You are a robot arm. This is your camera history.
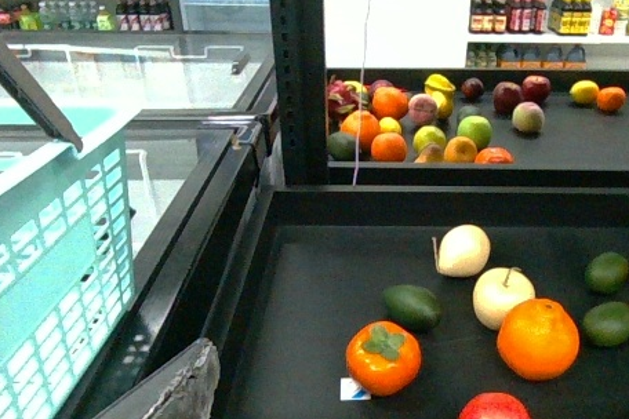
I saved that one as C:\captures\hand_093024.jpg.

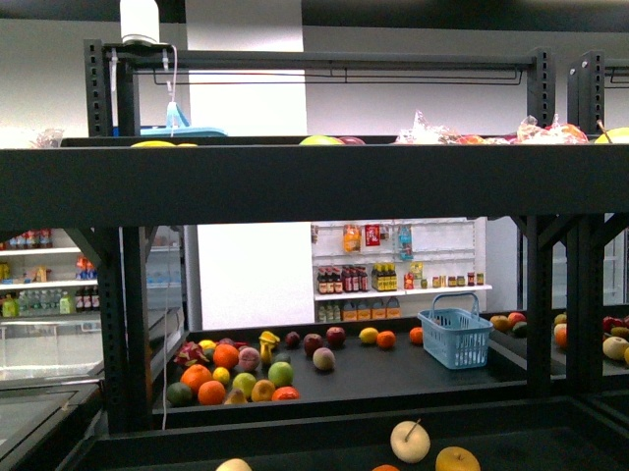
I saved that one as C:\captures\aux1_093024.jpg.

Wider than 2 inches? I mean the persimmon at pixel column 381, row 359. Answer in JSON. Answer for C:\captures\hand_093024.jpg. {"value": true}
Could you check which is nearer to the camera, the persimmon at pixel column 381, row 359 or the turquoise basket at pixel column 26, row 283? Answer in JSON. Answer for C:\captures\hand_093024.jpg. {"value": "turquoise basket"}
